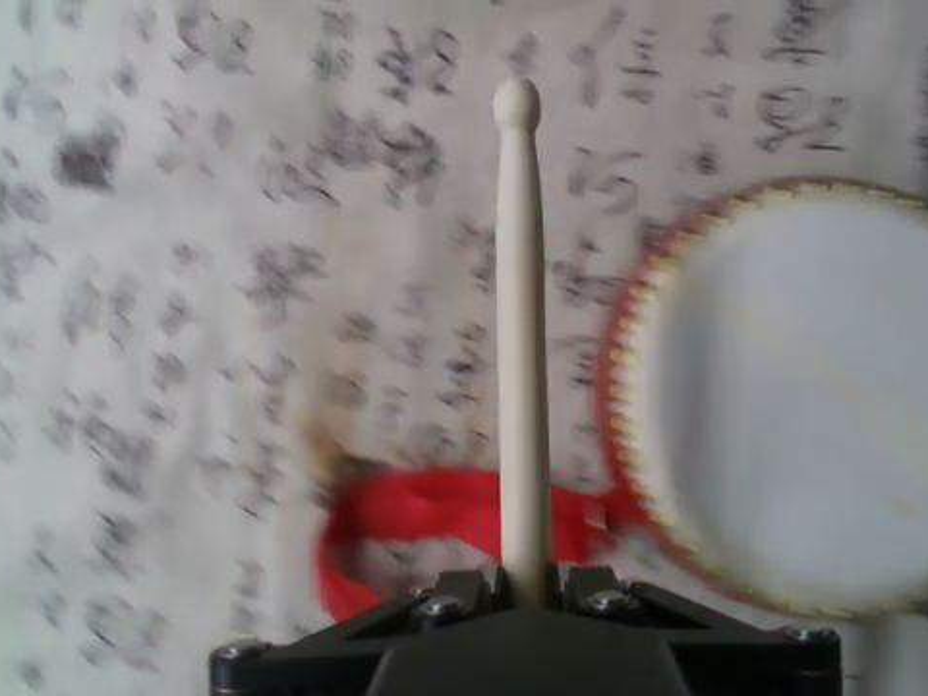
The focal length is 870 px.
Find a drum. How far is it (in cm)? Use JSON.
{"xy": [826, 376], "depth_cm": 32.3}
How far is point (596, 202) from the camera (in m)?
0.446
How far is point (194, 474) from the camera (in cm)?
45.2
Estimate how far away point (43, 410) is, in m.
0.460
